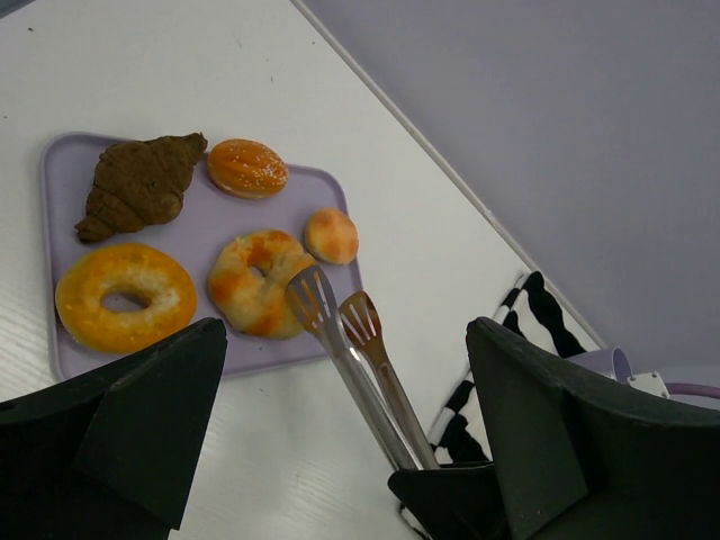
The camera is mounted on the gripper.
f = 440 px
Checking the spot at pixel (x=386, y=135) against the spot at pixel (x=424, y=513), the farther from the camera turns out to be the spot at pixel (x=386, y=135).
The camera is separated from the spot at pixel (x=365, y=388) by 34 cm.
The picture puts the spot at pixel (x=530, y=321) at a depth of 74 cm.
The distance from the spot at pixel (x=365, y=388) to the spot at pixel (x=410, y=115) is 51 cm.
From where the picture was taken, the spot at pixel (x=622, y=140) is about 62 cm away.
Measured in 3D, the distance from the spot at pixel (x=386, y=135) to the spot at pixel (x=622, y=140) is 33 cm.
The spot at pixel (x=424, y=513) lies at a distance from the spot at pixel (x=530, y=321) of about 51 cm.
The camera sees the spot at pixel (x=410, y=115) at a depth of 71 cm.
